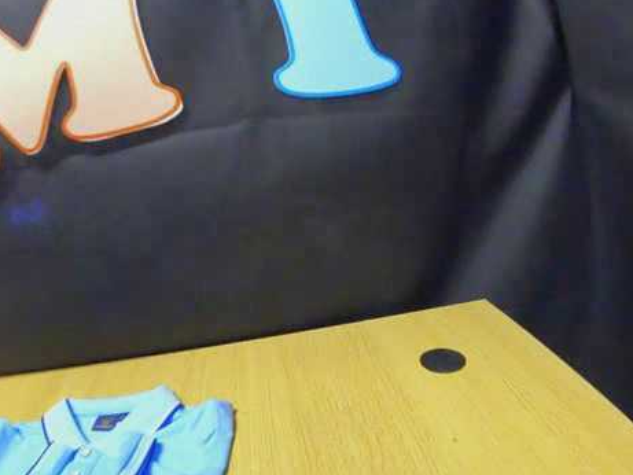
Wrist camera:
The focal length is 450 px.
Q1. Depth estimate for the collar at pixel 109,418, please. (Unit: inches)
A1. About 15.8 in.

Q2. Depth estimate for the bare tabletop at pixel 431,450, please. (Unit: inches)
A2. It's about 13.2 in away.

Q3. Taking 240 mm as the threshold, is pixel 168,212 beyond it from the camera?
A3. yes

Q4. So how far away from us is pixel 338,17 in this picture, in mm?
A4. About 533 mm from the camera.

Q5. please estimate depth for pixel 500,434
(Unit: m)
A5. Estimated at 0.345 m.

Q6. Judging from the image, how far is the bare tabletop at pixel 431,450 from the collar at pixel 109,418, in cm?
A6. The distance is about 34.1 cm.

